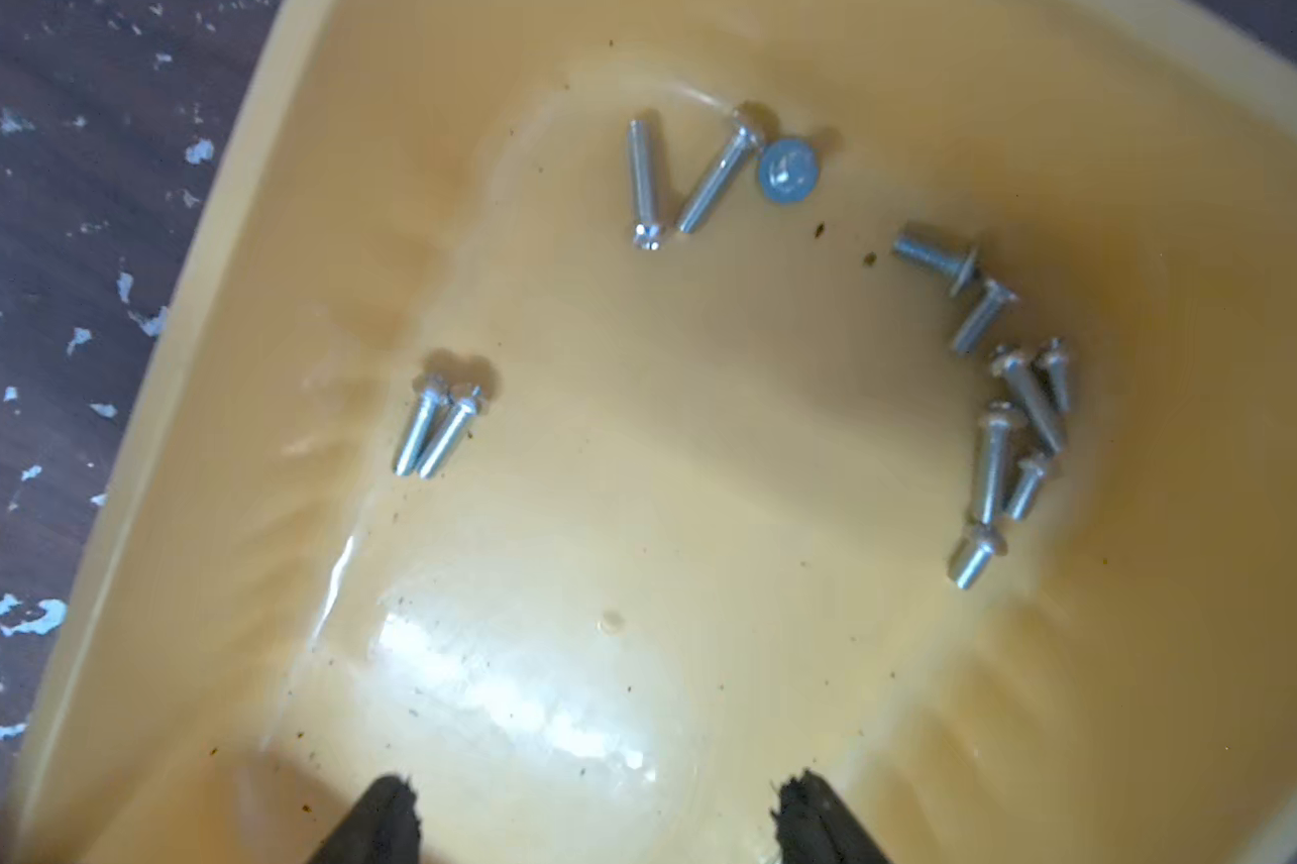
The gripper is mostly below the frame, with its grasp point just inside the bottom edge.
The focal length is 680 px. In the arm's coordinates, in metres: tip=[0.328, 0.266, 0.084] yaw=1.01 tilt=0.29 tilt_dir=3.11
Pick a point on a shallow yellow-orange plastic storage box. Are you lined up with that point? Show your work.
Shallow yellow-orange plastic storage box: at (657, 613)
Where the gripper would land: (634, 593)
Offset right in the image ~ 0.005 m
Offset up in the image ~ -0.005 m
Image right, in the arm's axes = (cos(yaw), sin(yaw)) = (cos(1.01), sin(1.01)) = (0.532, 0.847)
Image up, in the arm's axes = (-sin(yaw), cos(yaw)) = (-0.847, 0.532)
Move = offset right * image right + offset up * image up = 0.005 * (0.532, 0.847) + (-0.005) * (-0.847, 0.532) = (0.007, 0.002) m
Goal = tip + move = (0.328, 0.266) + (0.007, 0.002) = (0.335, 0.268) m
Length of the move = sqrt(0.007**2 + 0.002**2) = 0.007 m
Lined up (within 0.02 m)? 0.007 < 0.02, so yes
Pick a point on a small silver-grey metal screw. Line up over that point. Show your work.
Small silver-grey metal screw: at (744, 141)
Where the gripper would land: (634, 593)
Offset right in the image ~ 0.020 m
Offset up in the image ~ 0.095 m
Image right, in the arm's axes = (cos(yaw), sin(yaw)) = (cos(1.01), sin(1.01)) = (0.532, 0.847)
Image up, in the arm's axes = (-sin(yaw), cos(yaw)) = (-0.847, 0.532)
Move = offset right * image right + offset up * image up = 0.020 * (0.532, 0.847) + 0.095 * (-0.847, 0.532) = (-0.070, 0.067) m
Goal = tip + move = (0.328, 0.266) + (-0.070, 0.067) = (0.258, 0.333) m
Length of the move = sqrt((-0.070)**2 + 0.067**2) = 0.097 m
Lined up before the move (within 0.02 m)? 0.097 >= 0.02, so no
